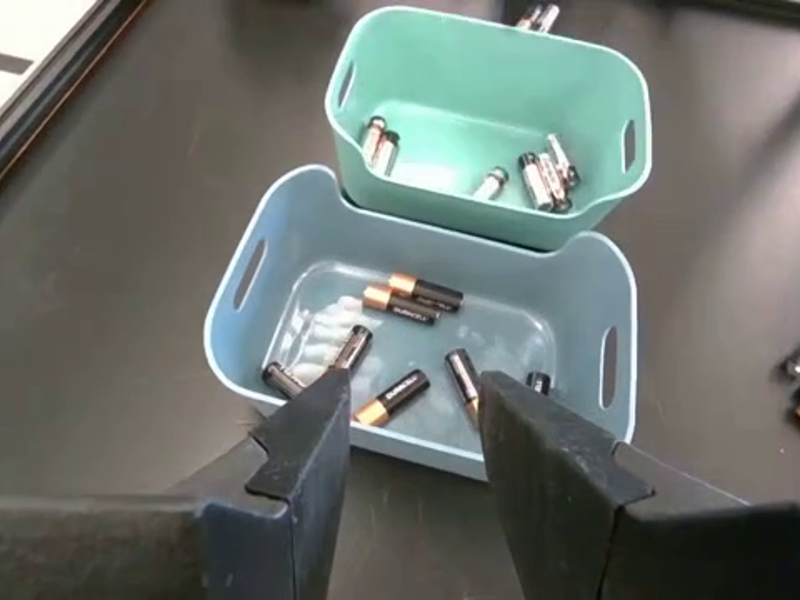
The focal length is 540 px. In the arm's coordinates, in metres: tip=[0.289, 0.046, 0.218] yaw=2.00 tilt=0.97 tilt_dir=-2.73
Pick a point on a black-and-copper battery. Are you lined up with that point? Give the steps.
Black-and-copper battery: pixel (379, 299)
Going straight down, the gripper lands at: (376, 573)
Gap right in the image ≈ 0.002 m
Gap up in the image ≈ 0.152 m
Image right, in the arm's axes = (cos(yaw), sin(yaw)) = (cos(2.00), sin(2.00)) = (-0.416, 0.909)
Image up, in the arm's axes = (-sin(yaw), cos(yaw)) = (-0.909, -0.416)
Move = gap right × image right + gap up × image up = 0.002 × (-0.416, 0.909) + 0.152 × (-0.909, -0.416) = (-0.139, -0.061) m
Target = tip + move = (0.289, 0.046) + (-0.139, -0.061) = (0.150, -0.015) m
Length of the move = √((-0.139)² + (-0.061)²) = 0.152 m
Lined up (within 0.02 m)? 0.152 ≥ 0.02, so no
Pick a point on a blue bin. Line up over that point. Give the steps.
Blue bin: pixel (545, 319)
Going straight down, the gripper lands at: (376, 573)
Gap right in the image ≈ 0.108 m
Gap up in the image ≈ 0.145 m
Image right, in the arm's axes = (cos(yaw), sin(yaw)) = (cos(2.00), sin(2.00)) = (-0.416, 0.909)
Image up, in the arm's axes = (-sin(yaw), cos(yaw)) = (-0.909, -0.416)
Move = gap right × image right + gap up × image up = 0.108 × (-0.416, 0.909) + 0.145 × (-0.909, -0.416) = (-0.177, 0.038) m
Target = tip + move = (0.289, 0.046) + (-0.177, 0.038) = (0.112, 0.084) m
Length of the move = √((-0.177)² + 0.038²) = 0.181 m
Lined up to begin with (within 0.02 m)? 0.181 ≥ 0.02, so no
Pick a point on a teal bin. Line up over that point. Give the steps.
Teal bin: pixel (474, 84)
Going straight down, the gripper lands at: (376, 573)
Gap right in the image ≈ 0.077 m
Gap up in the image ≈ 0.336 m
Image right, in the arm's axes = (cos(yaw), sin(yaw)) = (cos(2.00), sin(2.00)) = (-0.416, 0.909)
Image up, in the arm's axes = (-sin(yaw), cos(yaw)) = (-0.909, -0.416)
Move = gap right × image right + gap up × image up = 0.077 × (-0.416, 0.909) + 0.336 × (-0.909, -0.416) = (-0.337, -0.070) m
Target = tip + move = (0.289, 0.046) + (-0.337, -0.070) = (-0.048, -0.024) m
Length of the move = √((-0.337)² + (-0.070)²) = 0.344 m
Lined up to begin with (within 0.02 m)? 0.344 ≥ 0.02, so no
